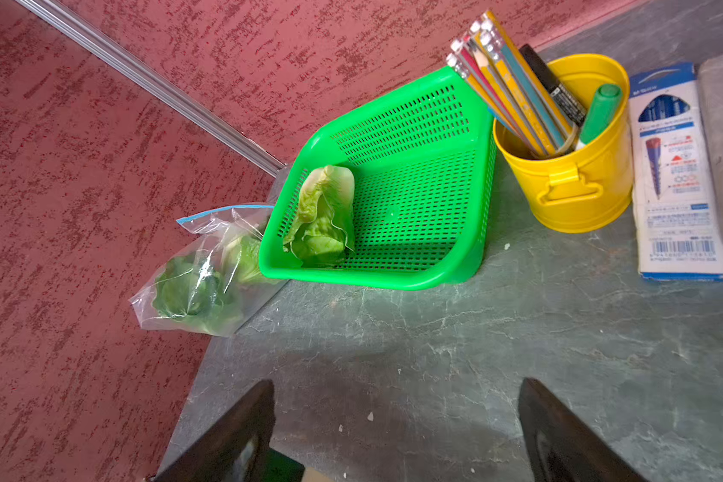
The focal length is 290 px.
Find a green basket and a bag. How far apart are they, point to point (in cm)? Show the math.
Green basket: at (415, 146), depth ≈ 46.0 cm
Bag: at (209, 289), depth ≈ 45.4 cm
Offset in the image plane ≈ 38.7 cm
Depth offset = 46.0 − 45.4 = 0.6 cm
Total distance = √(offset in the image plane² + depth offset²) = √(38.7² + 0.6²) = 38.7 cm
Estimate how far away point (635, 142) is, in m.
0.267
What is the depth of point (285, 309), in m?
0.530
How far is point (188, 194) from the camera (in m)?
0.698
